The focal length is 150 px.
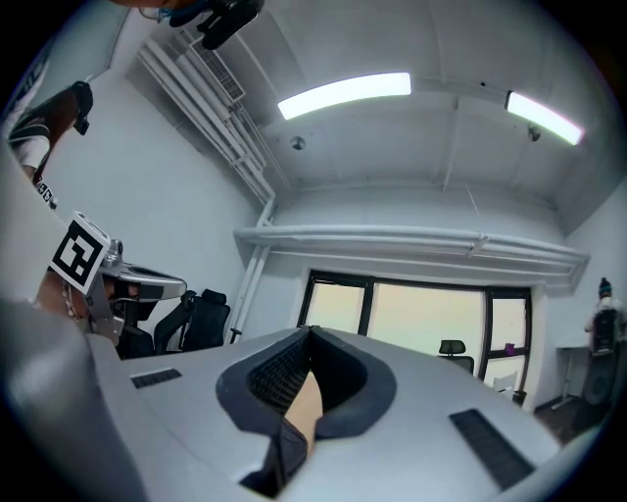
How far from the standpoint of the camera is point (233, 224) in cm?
207.9

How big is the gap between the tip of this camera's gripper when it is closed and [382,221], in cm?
186.8

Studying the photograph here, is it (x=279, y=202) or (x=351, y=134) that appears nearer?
(x=351, y=134)

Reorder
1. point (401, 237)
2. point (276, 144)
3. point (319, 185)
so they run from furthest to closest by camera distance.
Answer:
point (319, 185) > point (276, 144) > point (401, 237)

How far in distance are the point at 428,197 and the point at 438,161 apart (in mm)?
507

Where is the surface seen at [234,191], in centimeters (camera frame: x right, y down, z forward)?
(-120.5, -97.6, 200.7)

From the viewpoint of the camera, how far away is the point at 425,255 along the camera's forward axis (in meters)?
1.419

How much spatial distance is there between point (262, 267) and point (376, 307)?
166.5 centimetres

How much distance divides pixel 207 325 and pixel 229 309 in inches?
14.64

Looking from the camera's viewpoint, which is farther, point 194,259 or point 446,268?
point 194,259

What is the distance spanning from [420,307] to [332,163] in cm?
228.7

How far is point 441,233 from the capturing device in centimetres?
104.6

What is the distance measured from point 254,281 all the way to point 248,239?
65.5 centimetres

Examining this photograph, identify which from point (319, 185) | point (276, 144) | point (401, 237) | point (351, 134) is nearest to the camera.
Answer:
point (401, 237)

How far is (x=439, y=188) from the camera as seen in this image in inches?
61.58

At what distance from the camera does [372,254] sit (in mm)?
1682

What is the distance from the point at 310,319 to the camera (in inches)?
79.18

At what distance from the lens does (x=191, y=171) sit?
1.373m

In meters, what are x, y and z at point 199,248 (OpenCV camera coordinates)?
(-1.464, -0.088, 1.625)

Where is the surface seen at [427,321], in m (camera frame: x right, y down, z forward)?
(1.359, 0.782, 1.416)

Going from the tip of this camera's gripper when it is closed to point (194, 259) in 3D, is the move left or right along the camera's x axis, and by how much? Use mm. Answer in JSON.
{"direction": "left", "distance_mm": 1489}

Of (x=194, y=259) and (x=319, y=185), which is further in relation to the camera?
(x=319, y=185)

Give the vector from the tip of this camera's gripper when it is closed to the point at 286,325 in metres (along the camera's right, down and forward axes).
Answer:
(-0.338, 0.845, 1.681)

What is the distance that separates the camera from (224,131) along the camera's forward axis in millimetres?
1240

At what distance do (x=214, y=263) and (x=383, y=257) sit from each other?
2.201 m

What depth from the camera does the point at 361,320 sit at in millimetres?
1707

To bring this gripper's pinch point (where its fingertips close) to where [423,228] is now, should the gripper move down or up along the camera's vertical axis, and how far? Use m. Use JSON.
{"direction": "up", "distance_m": 0.289}
